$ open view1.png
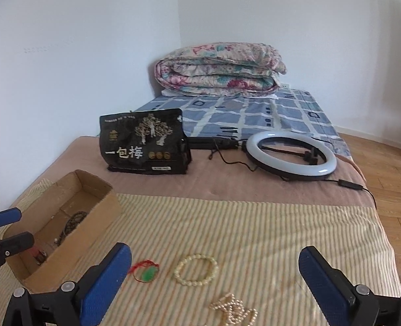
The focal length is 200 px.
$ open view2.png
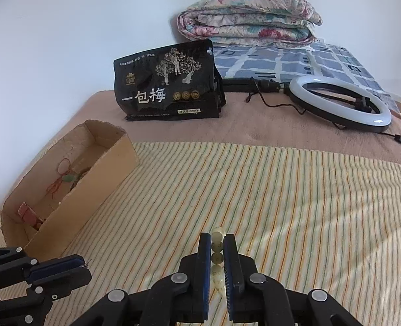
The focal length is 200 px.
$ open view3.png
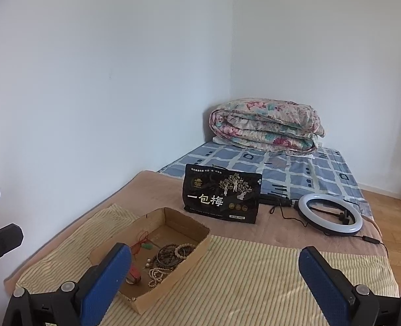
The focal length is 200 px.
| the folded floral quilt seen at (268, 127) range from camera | 1.222 m |
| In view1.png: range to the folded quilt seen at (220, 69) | 1.052 m |
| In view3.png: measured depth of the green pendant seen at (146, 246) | 0.474 m |
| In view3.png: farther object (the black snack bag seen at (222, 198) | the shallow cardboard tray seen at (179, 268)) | the black snack bag |
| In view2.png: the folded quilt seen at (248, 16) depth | 0.818 m |
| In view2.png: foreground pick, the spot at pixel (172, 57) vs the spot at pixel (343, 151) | the spot at pixel (343, 151) |
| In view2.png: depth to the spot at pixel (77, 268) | 0.124 m |
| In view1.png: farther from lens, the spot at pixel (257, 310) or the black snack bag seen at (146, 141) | the black snack bag seen at (146, 141) |
